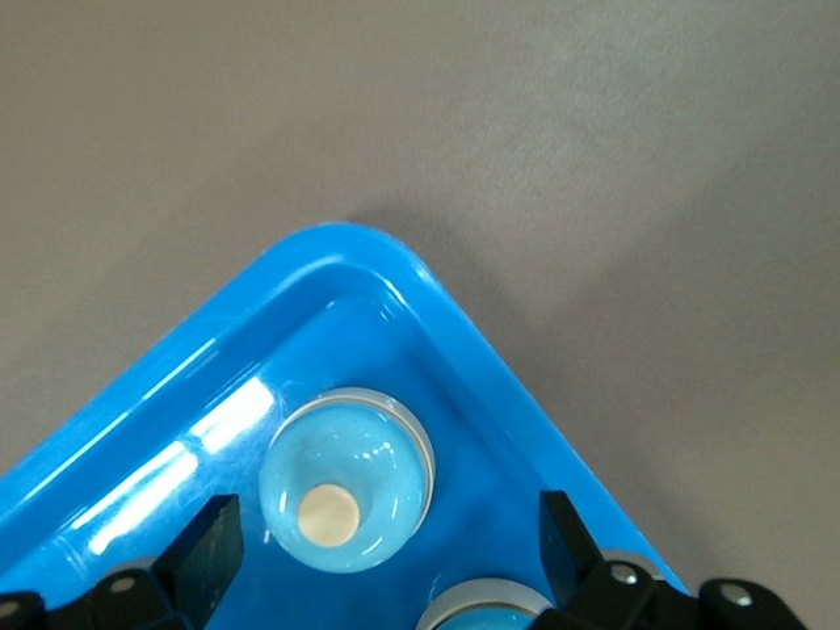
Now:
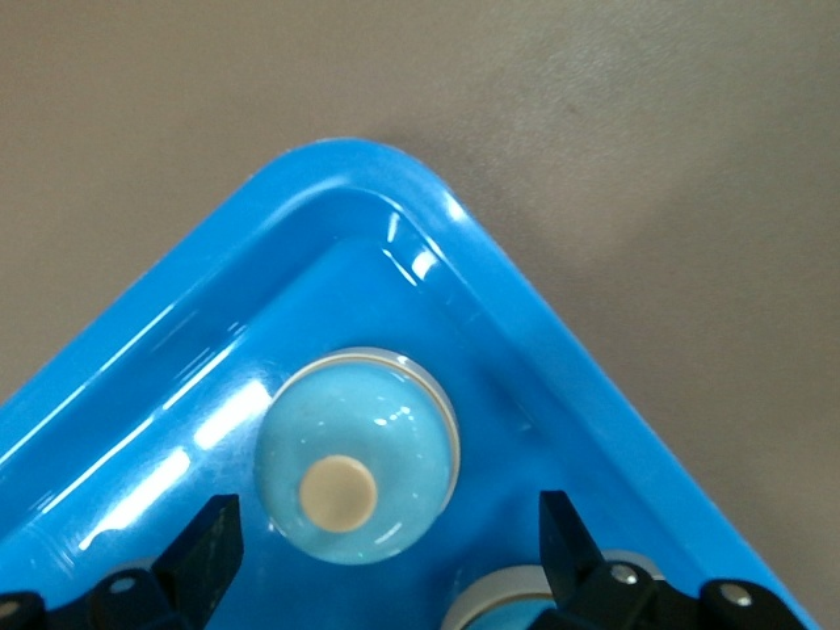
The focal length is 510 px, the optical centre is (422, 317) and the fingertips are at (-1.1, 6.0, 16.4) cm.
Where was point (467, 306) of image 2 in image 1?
[439, 361]
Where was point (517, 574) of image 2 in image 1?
[481, 585]
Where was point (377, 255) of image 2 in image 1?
[368, 310]
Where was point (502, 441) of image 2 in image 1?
[470, 469]
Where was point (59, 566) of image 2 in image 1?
[75, 569]
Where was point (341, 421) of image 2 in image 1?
[333, 455]
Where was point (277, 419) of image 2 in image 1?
[280, 451]
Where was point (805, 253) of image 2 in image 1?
[733, 319]
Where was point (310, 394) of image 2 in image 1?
[309, 431]
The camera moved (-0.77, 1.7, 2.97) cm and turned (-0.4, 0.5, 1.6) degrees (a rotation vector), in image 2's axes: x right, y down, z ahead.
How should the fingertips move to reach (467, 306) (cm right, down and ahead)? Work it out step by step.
Match in image 1: (439, 361)
Lens distortion: small
Without the rotation = (439, 361) rotated by (0.4, -0.5, -1.6) degrees = (436, 357)
Parallax in y = 357 - 306 = 51 px
Pixels from centre = 357 - 317 = 40 px
Depth = (focal length * move down - pixels from centre * move ahead) / parallax = (510 * 1.7 - 40 * 2.97) / 51 = (867 - 118.8) / 51 = 748.2 / 51 = 14.7 cm
Right of the camera = (x - centre x) * depth / focal length = (467 - 422) * 14.7 / 510 = 1.3 cm
Down from the camera = (y - centre y) * depth / focal length = (306 - 317) * 14.7 / 510 = -0.3 cm
Offset = (right, down, depth) - fingertips = (1.3, -0.3, 14.7) - (-1.1, 6.0, 16.4) = (2.4, -6.3, -1.7) cm
Between the fingers? no
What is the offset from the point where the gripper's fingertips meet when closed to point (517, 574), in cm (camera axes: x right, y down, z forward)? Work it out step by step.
Match in image 1: (481, 585)
Lens distortion: small
Without the rotation = (481, 585) rotated by (0.4, -0.5, -1.6) degrees = (484, 579)
Parallax in x = 484 - 517 = -33 px
Pixels from centre = 484 - 422 = 62 px
Depth = (focal length * move right - pixels from centre * move ahead) / parallax = (510 * (-0.77) - 62 * 2.97) / (-33) = (-392.7 - 184.14) / (-33) = -576.84 / (-33) = 17.5 cm
Right of the camera = (x - centre x) * depth / focal length = (517 - 422) * 17.5 / 510 = 3.3 cm
Down from the camera = (y - centre y) * depth / focal length = (574 - 317) * 17.5 / 510 = 8.8 cm
Offset = (right, down, depth) - fingertips = (3.3, 8.8, 17.5) - (-1.1, 6.0, 16.4) = (4.4, 2.8, 1.1) cm
Between the fingers? no
